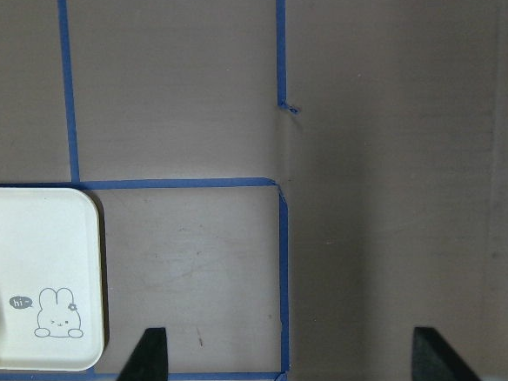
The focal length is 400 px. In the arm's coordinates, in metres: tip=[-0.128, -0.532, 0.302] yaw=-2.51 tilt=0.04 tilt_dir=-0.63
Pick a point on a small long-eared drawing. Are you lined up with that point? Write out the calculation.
Small long-eared drawing: pixel (57, 315)
Spot straight below the gripper: (278, 219)
Error right in the image ≈ -0.267 m
Error up in the image ≈ -0.114 m
Image right, in the arm's axes = (cos(yaw), sin(yaw)) = (cos(-2.51), sin(-2.51)) = (-0.807, -0.590)
Image up, in the arm's axes = (-sin(yaw), cos(yaw)) = (0.590, -0.807)
Move = error right × image right + error up × image up = -0.267 × (-0.807, -0.590) + (-0.114) × (0.590, -0.807) = (0.148, 0.250) m
Goal = tip + move = (-0.128, -0.532) + (0.148, 0.250) = (0.020, -0.282) m
Distance to move = √(0.148² + 0.250²) = 0.291 m
Lined up (within 0.02 m)? 0.291 ≥ 0.02, so no
